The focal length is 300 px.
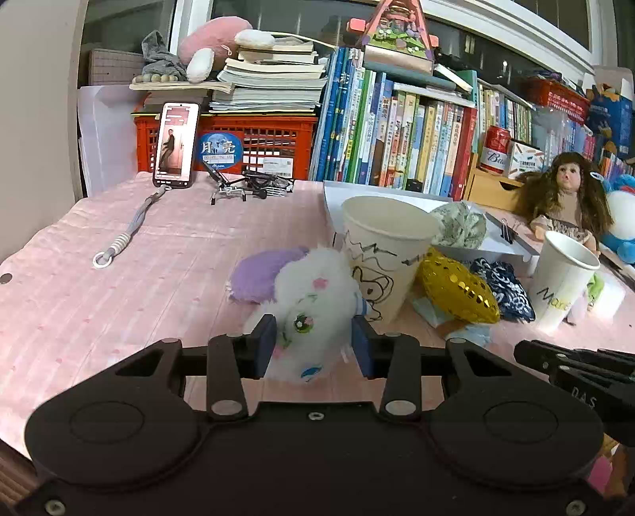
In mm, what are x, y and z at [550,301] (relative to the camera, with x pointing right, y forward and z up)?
(237, 227, -52)

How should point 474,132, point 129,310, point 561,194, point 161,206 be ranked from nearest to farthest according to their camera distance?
point 129,310
point 161,206
point 561,194
point 474,132

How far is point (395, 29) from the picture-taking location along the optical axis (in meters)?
0.54

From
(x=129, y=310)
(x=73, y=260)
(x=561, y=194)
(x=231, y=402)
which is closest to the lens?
(x=231, y=402)

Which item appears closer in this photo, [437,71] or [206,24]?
[206,24]

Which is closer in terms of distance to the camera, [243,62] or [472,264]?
[472,264]

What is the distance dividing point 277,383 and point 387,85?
59.6cm

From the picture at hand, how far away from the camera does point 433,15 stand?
58.4 centimetres

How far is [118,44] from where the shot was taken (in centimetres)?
38.1

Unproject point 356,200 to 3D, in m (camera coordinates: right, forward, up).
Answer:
(0.032, 0.235, 0.040)

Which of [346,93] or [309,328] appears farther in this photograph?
[346,93]

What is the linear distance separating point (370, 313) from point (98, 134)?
53.2 cm

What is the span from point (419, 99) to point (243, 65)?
379 millimetres

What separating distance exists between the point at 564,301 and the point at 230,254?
0.36 metres

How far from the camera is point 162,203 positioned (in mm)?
421

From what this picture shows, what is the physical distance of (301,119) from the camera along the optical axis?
517 millimetres

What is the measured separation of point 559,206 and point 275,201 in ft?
2.00

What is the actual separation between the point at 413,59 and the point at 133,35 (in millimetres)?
621

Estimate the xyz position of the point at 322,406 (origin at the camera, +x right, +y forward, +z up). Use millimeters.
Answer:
(1, 61, -36)

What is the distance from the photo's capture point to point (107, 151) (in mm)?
432

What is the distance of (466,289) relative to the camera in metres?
0.20

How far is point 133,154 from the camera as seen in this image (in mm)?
521

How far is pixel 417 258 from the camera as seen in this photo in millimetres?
202
